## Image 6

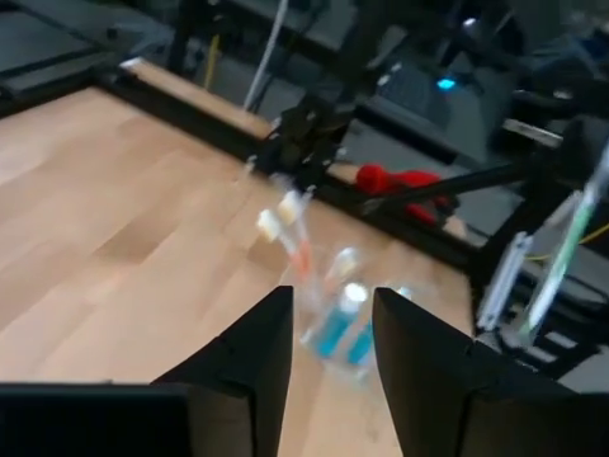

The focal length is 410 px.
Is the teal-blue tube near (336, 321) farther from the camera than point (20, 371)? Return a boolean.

true

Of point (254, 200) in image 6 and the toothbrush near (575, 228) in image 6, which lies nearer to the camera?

the toothbrush near (575, 228) in image 6

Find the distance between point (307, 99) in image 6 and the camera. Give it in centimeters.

61.2 cm

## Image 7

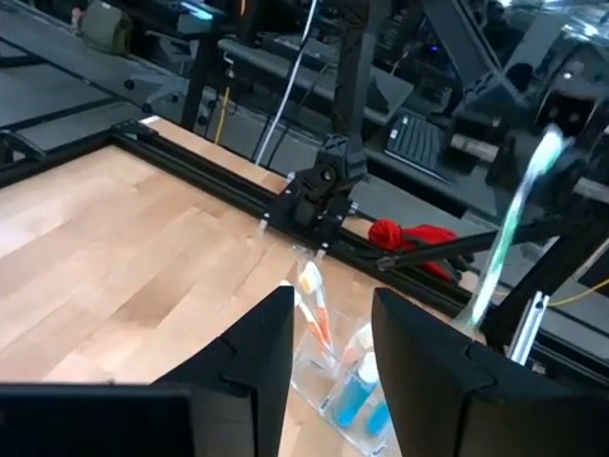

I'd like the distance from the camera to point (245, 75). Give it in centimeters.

103.4 cm

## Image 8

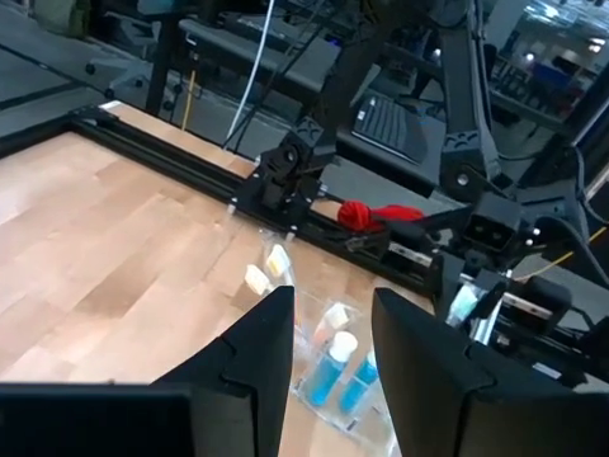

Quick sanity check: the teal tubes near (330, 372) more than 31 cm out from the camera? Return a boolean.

true

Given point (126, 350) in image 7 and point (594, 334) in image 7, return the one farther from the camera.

point (594, 334) in image 7

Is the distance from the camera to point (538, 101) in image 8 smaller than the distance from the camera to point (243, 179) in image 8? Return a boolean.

false

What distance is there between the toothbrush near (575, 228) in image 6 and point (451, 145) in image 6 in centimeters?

68.1 cm

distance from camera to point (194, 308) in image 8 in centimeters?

48.8 cm

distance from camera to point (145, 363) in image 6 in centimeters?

36.9 cm

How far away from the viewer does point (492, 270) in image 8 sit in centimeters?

42.6 cm

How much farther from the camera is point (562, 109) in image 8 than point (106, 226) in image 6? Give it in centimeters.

285.4 cm

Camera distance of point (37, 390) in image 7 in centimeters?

3.4 cm

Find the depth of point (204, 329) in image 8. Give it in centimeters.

46.8 cm

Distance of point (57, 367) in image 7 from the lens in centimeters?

37.1 cm

